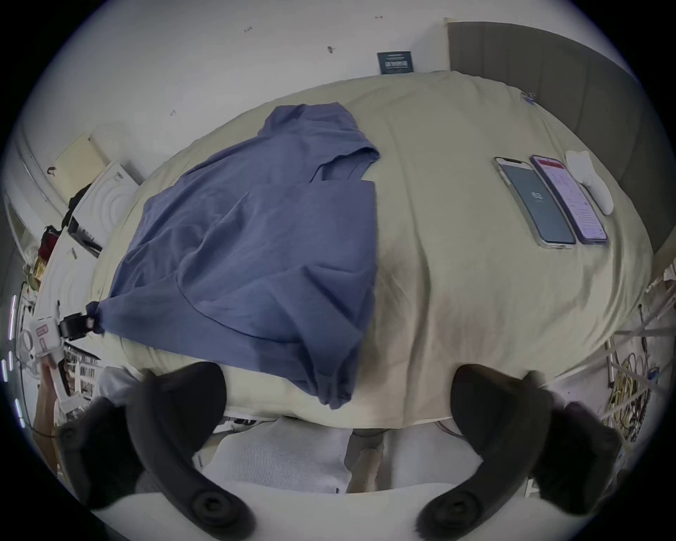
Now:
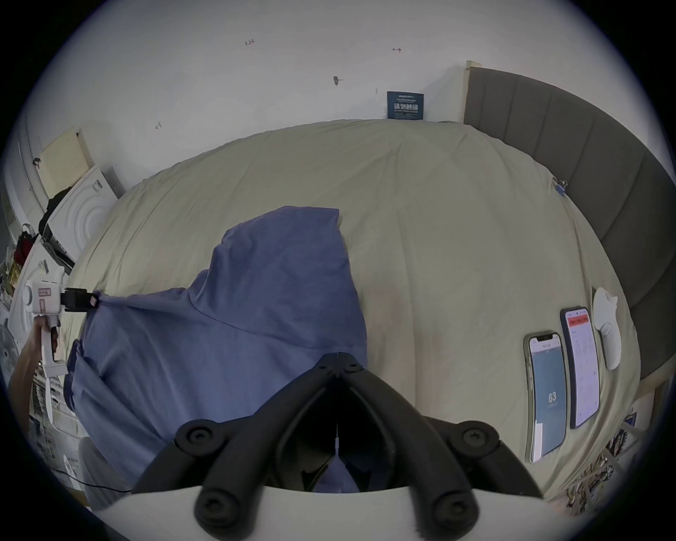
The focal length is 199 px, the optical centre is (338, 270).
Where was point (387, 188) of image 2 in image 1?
[376, 103]
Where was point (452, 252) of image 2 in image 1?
[424, 122]
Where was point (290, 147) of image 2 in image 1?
[300, 100]
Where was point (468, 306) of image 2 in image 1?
[438, 141]
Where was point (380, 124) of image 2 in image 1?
[373, 77]
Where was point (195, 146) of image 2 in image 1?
[210, 123]
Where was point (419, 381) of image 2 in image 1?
[407, 169]
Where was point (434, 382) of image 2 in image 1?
[419, 170]
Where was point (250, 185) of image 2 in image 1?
hidden
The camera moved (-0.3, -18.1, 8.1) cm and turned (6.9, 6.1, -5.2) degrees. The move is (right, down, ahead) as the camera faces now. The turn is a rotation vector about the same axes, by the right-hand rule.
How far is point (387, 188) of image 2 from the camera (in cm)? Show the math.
In image 1: (376, 103)
Lens distortion: too large to triangulate
Estimated depth ≈ 29.9 cm
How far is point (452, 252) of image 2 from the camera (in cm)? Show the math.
In image 1: (424, 122)
Lens distortion: too large to triangulate
Estimated depth ≈ 21.9 cm
